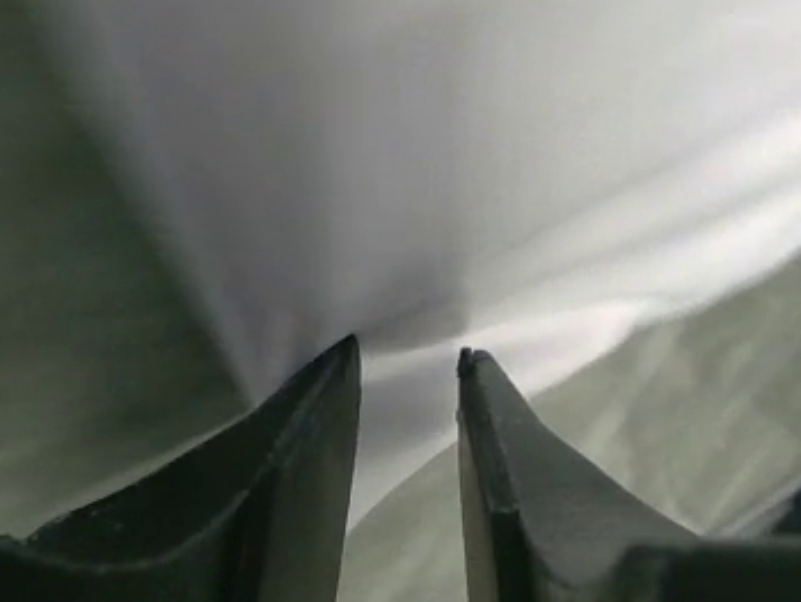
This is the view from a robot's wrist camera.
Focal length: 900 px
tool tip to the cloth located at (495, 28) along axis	3.0 cm
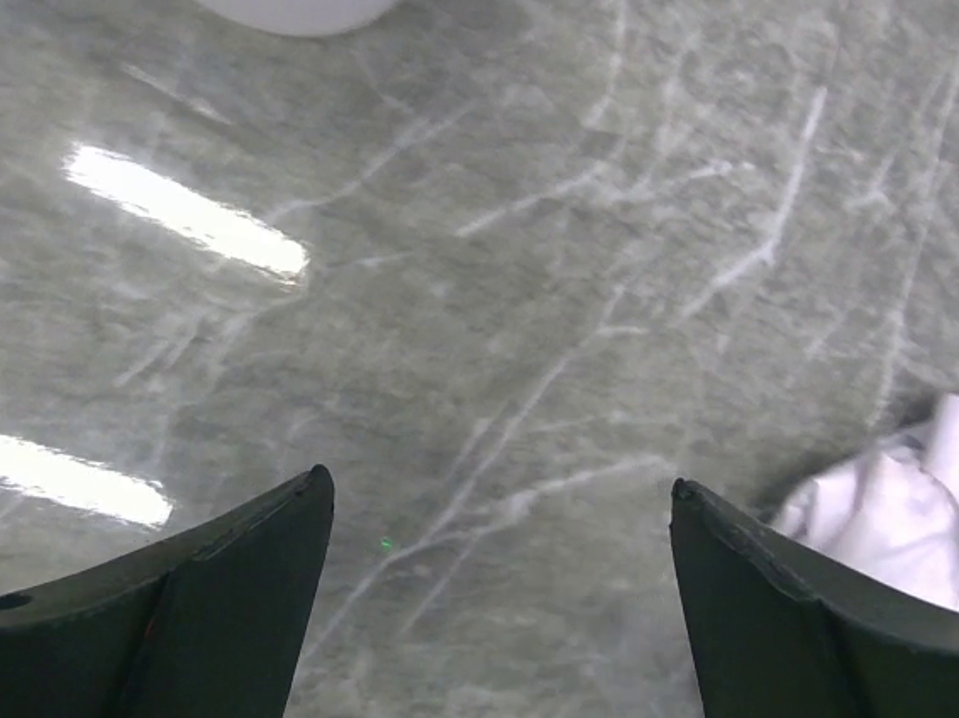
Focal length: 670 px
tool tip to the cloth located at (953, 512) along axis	11.0 cm
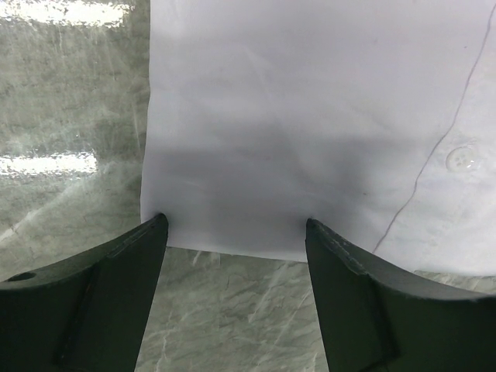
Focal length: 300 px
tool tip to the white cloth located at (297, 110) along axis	3.1 cm
